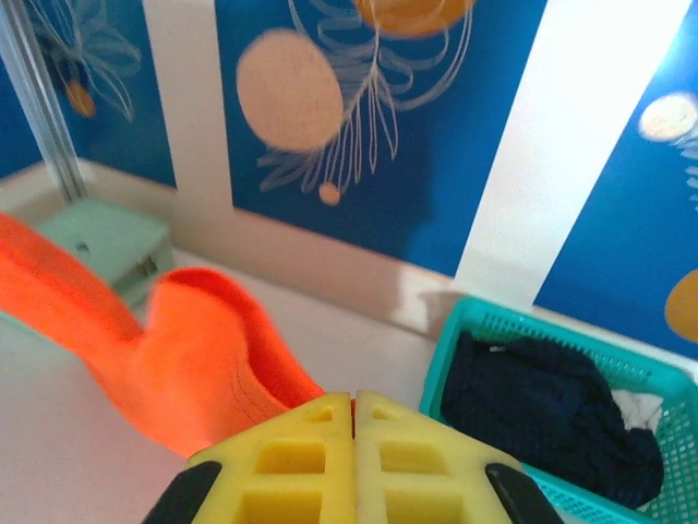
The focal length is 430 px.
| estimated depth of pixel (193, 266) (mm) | 858 |
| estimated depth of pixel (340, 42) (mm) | 544 |
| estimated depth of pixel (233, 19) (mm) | 580 |
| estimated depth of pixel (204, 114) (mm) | 689 |
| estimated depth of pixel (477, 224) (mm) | 619 |
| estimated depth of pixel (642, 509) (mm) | 552 |
